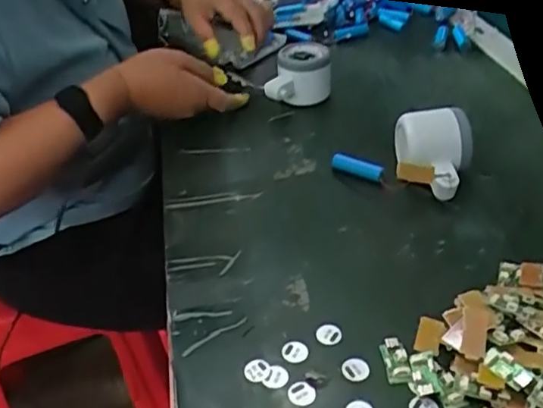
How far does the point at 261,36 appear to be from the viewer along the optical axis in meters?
0.87

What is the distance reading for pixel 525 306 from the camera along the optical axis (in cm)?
40.6

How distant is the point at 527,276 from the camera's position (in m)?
0.45

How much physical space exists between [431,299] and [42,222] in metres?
0.50

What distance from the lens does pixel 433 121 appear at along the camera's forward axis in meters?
0.56

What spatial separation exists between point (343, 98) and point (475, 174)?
0.930 ft

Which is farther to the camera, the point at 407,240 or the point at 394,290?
the point at 407,240

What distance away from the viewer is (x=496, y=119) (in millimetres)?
734

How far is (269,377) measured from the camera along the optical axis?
38.6 cm

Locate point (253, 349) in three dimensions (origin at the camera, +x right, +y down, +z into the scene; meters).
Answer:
(-0.012, 0.100, 0.405)

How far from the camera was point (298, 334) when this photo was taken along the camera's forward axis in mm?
414

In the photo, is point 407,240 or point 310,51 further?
point 310,51

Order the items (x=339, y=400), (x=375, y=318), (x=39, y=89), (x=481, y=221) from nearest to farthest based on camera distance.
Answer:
(x=339, y=400)
(x=375, y=318)
(x=481, y=221)
(x=39, y=89)

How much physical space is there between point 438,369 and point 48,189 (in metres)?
0.48

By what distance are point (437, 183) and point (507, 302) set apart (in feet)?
0.49

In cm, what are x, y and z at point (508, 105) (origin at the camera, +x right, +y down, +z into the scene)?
(30.3, -12.5, 76.5)

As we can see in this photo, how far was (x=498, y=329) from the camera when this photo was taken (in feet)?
1.28

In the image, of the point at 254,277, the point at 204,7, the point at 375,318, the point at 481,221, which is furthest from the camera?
the point at 204,7

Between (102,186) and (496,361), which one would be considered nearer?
(496,361)

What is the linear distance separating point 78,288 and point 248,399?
0.51 m

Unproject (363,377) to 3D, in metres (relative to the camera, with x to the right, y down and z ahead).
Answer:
(0.059, 0.112, 0.386)

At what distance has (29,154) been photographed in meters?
0.57

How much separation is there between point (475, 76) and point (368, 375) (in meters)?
0.57
